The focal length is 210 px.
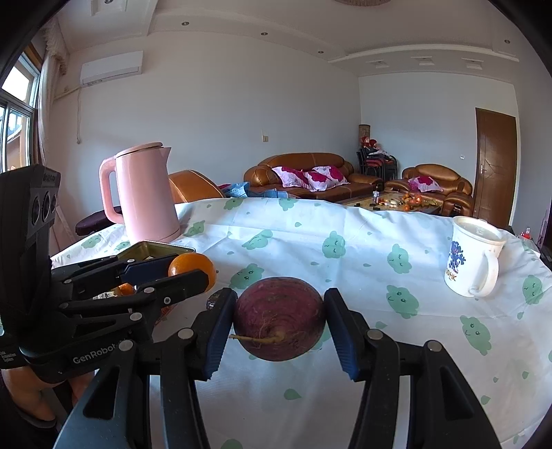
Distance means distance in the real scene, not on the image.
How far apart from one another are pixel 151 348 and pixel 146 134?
8.697 ft

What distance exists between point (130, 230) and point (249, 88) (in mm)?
2925

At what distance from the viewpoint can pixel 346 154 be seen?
12.902 feet

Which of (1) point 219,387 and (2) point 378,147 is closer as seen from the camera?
(1) point 219,387

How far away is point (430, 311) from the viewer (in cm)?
20.2

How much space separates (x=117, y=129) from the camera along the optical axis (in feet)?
5.374

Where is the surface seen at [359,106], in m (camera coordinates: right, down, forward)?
(1.818, -2.938, 3.834)

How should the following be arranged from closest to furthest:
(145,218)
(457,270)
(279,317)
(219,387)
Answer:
(279,317)
(219,387)
(457,270)
(145,218)

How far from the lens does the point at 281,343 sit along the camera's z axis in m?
0.089

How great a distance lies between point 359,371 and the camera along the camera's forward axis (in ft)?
0.200

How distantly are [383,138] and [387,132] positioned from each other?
16.2cm

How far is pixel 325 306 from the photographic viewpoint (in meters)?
0.110

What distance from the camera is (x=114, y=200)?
1844mm

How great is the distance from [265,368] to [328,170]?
123.44 inches

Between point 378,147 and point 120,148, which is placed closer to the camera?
point 120,148

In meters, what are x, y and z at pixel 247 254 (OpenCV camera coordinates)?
(-0.056, 0.029, 0.373)

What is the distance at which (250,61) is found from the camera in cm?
228.5

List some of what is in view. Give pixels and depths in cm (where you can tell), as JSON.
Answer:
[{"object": "white printed mug", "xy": [473, 256]}, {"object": "tin", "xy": [155, 247], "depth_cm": 33.5}, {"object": "pink kettle", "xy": [145, 197], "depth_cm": 38.4}, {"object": "dark purple round fruit", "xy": [280, 311], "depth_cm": 9.5}, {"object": "cloud-patterned cloth", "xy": [345, 249], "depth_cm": 36.6}]
